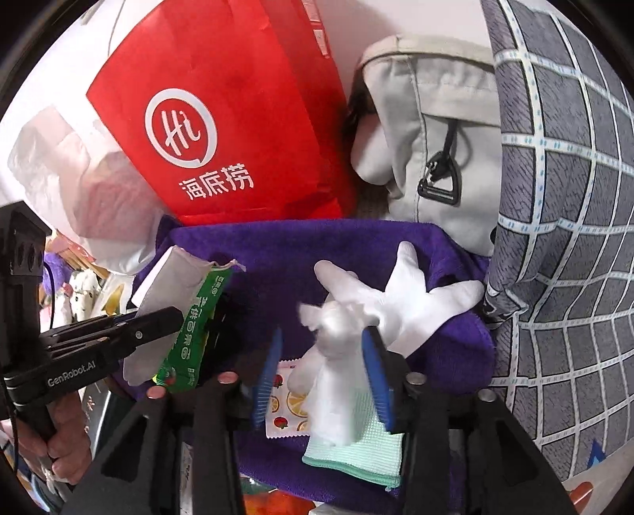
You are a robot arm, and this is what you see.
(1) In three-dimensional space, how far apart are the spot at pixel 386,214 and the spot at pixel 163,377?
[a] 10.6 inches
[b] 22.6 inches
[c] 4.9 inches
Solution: a
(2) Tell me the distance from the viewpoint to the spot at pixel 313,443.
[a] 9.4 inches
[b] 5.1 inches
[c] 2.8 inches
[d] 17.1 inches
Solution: b
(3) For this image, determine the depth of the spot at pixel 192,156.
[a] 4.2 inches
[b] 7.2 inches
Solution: b
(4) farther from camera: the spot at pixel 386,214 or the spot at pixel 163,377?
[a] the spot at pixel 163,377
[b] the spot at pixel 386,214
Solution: b
